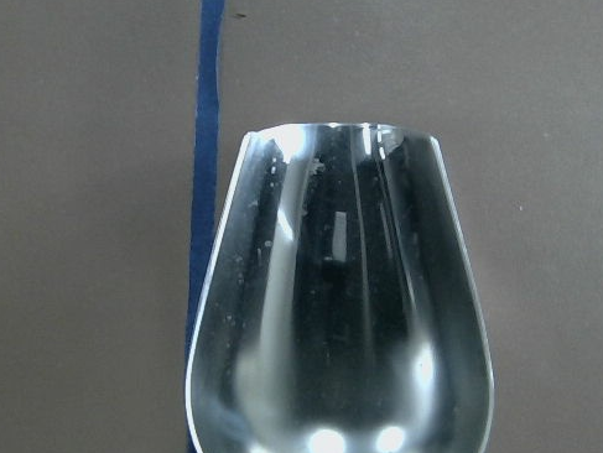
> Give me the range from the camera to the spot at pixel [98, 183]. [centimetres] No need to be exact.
24
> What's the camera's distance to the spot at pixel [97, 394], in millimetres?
228
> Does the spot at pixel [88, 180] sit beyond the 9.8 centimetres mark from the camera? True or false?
true
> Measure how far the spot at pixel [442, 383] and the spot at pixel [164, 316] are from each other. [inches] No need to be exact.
4
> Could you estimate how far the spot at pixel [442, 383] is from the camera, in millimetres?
221
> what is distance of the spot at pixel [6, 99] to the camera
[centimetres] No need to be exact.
24
